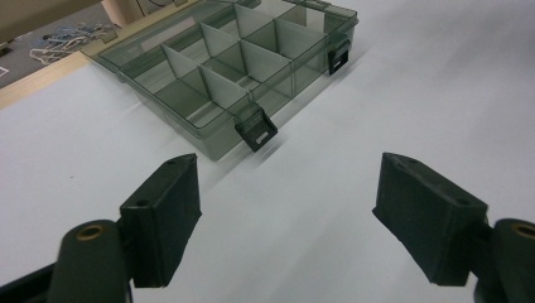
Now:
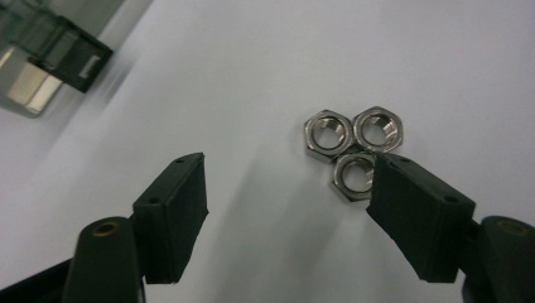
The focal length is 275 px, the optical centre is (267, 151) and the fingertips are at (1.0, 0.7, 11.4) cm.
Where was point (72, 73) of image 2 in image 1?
[253, 138]
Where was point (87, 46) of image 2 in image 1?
[265, 125]
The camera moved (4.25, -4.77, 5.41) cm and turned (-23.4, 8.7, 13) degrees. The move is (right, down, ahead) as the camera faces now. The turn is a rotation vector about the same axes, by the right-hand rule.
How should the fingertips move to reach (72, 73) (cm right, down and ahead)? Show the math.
Same point in image 1: (253, 138)
Lens distortion: small
Corrected for the turn = (253, 138) rotated by (23.4, -8.7, -13) degrees = (189, 25)
Disparity in x = 189 − 72 = 117 px
Pixels from centre = 189 − 267 = -78 px
Depth = (focal length × move right − pixels from centre × move ahead) ÷ disparity = (275 × 4.25 − (-78) × 5.41) ÷ 117 = (1168.75 − (-421.98)) ÷ 117 = 1590.73 ÷ 117 = 13.6 cm
Right of the camera ≈ -9.8 cm
Down from the camera ≈ -3.9 cm
From the fingertips = (right, down, depth) − fingertips = (-9.8, -3.9, 13.6) − (1.0, 0.7, 11.4) = (-10.8, -4.6, 2.2) cm
Would closing now pinch that exact spot? no
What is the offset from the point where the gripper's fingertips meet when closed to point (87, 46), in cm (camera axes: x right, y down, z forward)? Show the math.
Same point in image 1: (265, 125)
Lens distortion: small
Corrected for the turn = (265, 125) rotated by (23.4, -8.7, -13) degrees = (199, 6)
Disparity in x = 199 − 87 = 112 px
Pixels from centre = 199 − 267 = -68 px
Depth = (focal length × move right − pixels from centre × move ahead) ÷ disparity = (275 × 4.25 − (-68) × 5.41) ÷ 112 = (1168.75 − (-367.88)) ÷ 112 = 1536.63 ÷ 112 = 13.7 cm
Right of the camera = (x − centre x) × depth ÷ focal length = (87 − 267) × 13.7 ÷ 275 = -9.0 cm
Down from the camera = (y − centre y) × depth ÷ focal length = (46 − 151) × 13.7 ÷ 275 = -5.2 cm
From the fingertips = (right, down, depth) − fingertips = (-9.0, -5.2, 13.7) − (1.0, 0.7, 11.4) = (-10.0, -5.9, 2.3) cm
Would closing now pinch that exact spot? no
